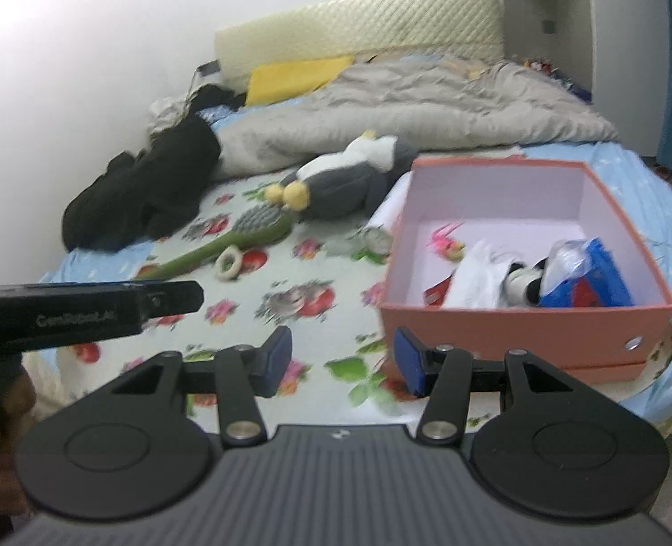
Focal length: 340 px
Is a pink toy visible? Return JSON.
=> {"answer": true}
